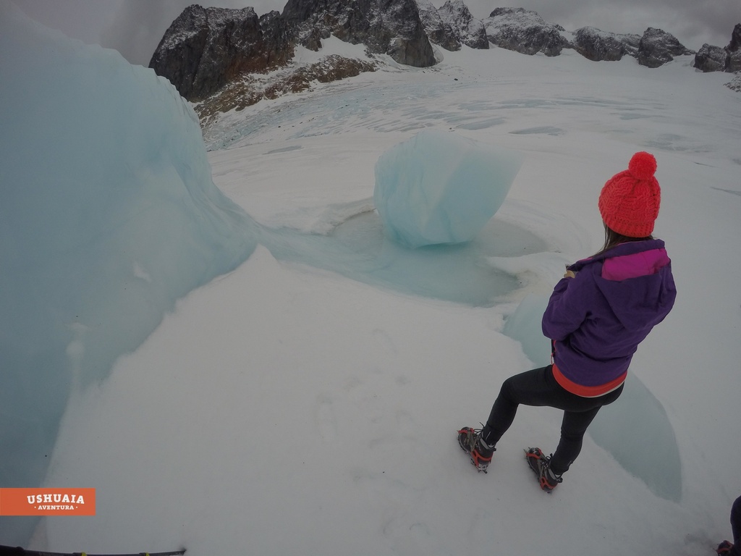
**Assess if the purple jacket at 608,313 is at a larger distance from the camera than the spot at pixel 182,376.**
no

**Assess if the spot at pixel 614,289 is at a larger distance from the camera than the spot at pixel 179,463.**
no

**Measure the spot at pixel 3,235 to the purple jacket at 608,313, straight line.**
2.59 m

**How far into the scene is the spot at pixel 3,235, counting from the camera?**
2.04 m

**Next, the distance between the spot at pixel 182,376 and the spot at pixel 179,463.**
0.45 m

